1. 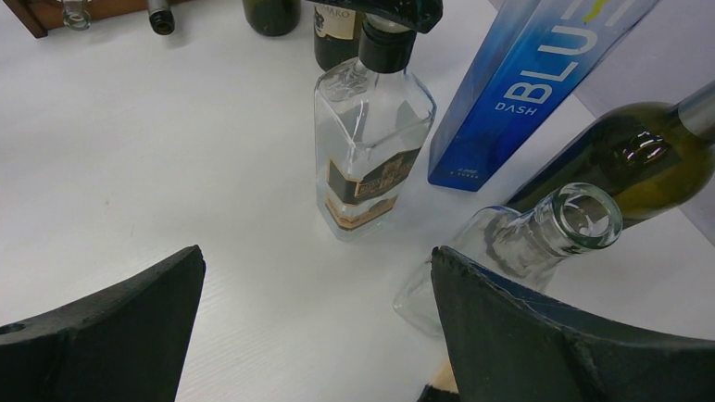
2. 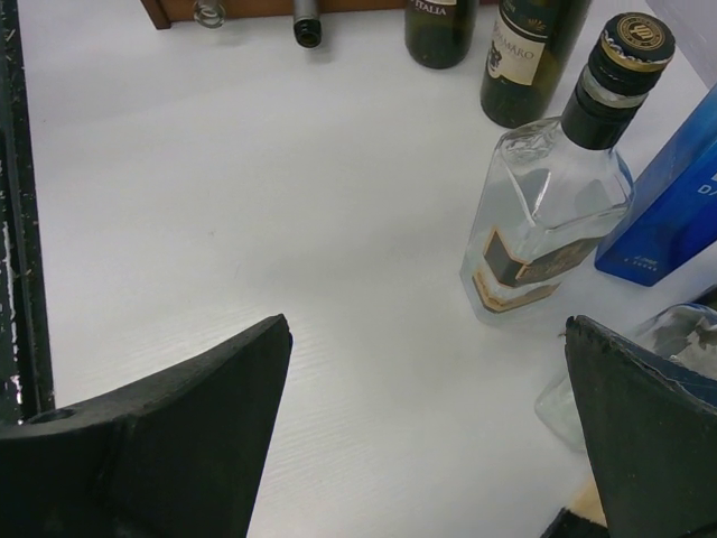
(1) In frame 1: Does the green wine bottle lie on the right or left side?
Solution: Right.
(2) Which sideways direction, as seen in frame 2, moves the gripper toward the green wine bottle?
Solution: Right.
